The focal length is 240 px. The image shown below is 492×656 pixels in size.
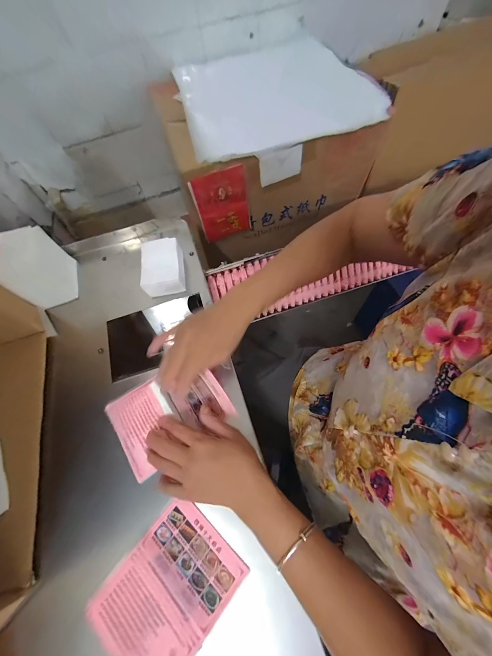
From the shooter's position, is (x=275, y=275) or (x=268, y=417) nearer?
(x=275, y=275)

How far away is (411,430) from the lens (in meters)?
0.191

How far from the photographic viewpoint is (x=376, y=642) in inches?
8.20

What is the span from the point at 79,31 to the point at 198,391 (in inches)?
33.39

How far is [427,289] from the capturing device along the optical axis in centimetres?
22.4

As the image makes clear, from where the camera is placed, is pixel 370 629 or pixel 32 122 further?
pixel 32 122

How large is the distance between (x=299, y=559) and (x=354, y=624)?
6.0 centimetres

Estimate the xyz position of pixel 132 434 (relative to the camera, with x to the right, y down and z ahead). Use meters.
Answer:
(-0.161, 0.151, 0.343)

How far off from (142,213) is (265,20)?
646mm

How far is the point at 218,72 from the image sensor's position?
2.022 feet

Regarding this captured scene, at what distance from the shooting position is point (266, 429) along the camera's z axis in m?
0.449

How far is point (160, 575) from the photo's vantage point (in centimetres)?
28.2

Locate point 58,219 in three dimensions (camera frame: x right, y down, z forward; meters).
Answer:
(-0.635, -0.367, 0.815)

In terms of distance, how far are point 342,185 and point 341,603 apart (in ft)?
2.609

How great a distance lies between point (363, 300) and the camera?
1020 millimetres

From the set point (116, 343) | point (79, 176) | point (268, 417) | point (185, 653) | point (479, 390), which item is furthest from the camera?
point (79, 176)

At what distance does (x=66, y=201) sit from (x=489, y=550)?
112.8 cm

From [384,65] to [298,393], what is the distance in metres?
0.942

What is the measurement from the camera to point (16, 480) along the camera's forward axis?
0.331 metres

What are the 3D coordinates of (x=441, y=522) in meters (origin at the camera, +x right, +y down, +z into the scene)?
(0.134, 0.134, 0.165)

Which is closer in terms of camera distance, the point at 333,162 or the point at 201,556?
the point at 201,556

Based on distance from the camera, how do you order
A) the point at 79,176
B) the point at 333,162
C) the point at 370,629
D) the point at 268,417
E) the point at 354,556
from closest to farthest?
the point at 370,629 → the point at 354,556 → the point at 268,417 → the point at 333,162 → the point at 79,176

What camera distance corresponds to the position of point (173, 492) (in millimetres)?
293
